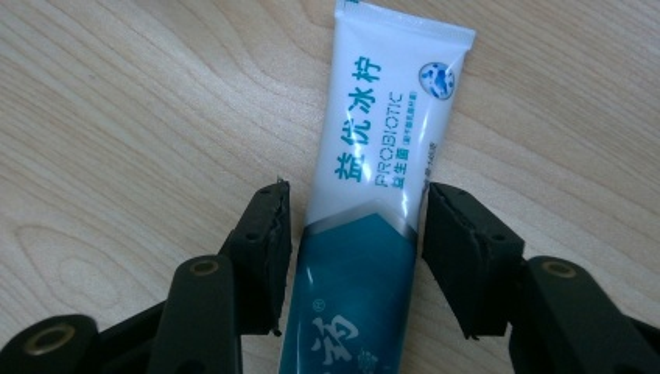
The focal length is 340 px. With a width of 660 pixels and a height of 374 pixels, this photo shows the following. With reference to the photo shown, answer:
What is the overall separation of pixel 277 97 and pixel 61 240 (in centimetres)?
9.1

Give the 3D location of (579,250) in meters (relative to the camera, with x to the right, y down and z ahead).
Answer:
(0.084, 0.021, 0.111)

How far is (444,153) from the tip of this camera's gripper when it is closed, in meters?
0.036

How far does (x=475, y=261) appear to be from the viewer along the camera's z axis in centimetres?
7.0

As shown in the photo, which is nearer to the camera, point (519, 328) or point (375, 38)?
point (519, 328)

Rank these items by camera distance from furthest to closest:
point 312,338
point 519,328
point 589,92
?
point 589,92
point 312,338
point 519,328

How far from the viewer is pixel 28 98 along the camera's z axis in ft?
0.396

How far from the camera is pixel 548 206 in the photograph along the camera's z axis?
4.43 inches

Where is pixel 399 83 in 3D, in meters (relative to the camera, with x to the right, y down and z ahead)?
(0.021, -0.031, 0.101)

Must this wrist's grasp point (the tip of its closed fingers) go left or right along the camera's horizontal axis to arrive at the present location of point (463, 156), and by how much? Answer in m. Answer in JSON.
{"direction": "right", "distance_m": 0.037}

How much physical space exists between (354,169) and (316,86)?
38mm

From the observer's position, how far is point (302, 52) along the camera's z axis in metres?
0.118

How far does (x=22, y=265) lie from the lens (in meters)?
0.117

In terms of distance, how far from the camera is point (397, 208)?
0.096 m

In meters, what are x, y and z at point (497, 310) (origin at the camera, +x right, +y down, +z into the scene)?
(0.036, 0.026, 0.071)

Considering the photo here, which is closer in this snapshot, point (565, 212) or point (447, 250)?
point (447, 250)

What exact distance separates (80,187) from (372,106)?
105 mm

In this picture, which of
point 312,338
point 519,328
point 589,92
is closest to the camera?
point 519,328

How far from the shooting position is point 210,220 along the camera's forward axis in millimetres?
116

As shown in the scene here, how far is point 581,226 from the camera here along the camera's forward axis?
0.112 m

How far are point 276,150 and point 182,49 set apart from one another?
0.164 feet

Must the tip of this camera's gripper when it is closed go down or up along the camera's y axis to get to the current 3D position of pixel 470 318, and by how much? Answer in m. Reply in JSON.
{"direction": "down", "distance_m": 0.020}

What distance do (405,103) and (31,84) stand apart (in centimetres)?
13.2

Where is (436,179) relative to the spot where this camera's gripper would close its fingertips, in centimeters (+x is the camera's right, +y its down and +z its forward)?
(2.8, -1.1, 0.2)

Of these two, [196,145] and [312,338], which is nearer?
[312,338]

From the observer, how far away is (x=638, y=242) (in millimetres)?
111
